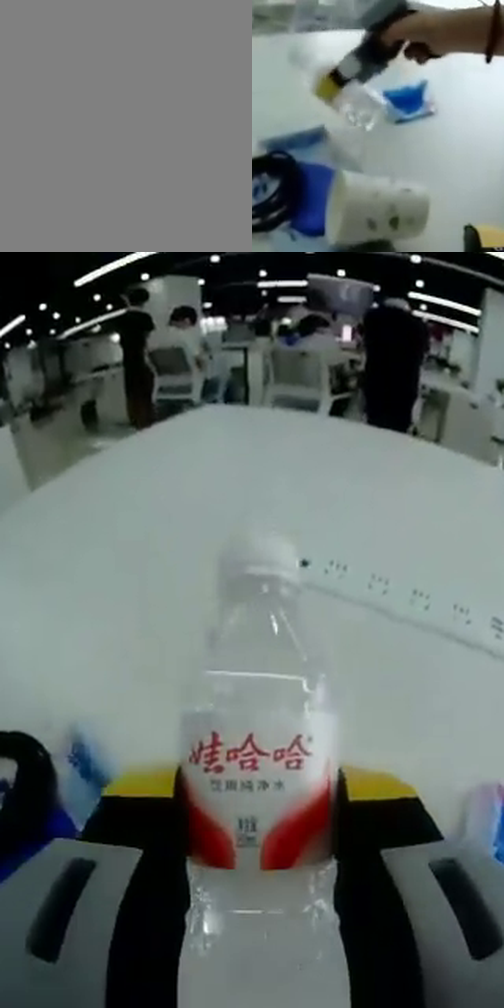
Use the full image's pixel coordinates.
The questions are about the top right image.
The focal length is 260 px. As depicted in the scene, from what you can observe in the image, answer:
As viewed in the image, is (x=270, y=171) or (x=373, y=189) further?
(x=270, y=171)

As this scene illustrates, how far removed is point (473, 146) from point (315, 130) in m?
0.282

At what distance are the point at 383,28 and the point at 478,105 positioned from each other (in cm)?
42.6

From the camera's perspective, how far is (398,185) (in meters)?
0.229

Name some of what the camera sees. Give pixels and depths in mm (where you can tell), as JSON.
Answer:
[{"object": "flat blue packet", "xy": [310, 199], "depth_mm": 265}, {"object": "crumpled blue plastic bag", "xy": [406, 97], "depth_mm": 518}, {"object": "coiled black cable", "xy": [260, 189]}, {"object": "bottle", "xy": [353, 104], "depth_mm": 353}]

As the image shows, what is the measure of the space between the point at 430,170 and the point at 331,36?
909 millimetres

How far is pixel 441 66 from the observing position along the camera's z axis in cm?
91.4

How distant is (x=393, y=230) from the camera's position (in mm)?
210

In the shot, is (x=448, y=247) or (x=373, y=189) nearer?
(x=373, y=189)

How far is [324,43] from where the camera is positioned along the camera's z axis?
97.5cm

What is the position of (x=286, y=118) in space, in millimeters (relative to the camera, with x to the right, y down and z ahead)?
(-157, -14, 424)

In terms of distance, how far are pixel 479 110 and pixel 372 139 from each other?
32.6 centimetres

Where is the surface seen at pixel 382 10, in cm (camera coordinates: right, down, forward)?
(1.0, -13.1, 27.6)

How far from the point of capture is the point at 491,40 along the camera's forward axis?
9.09 inches

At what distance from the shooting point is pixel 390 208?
208 millimetres

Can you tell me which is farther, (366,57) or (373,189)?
(366,57)

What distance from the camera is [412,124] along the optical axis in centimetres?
48.4

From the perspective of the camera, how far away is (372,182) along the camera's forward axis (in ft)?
0.712
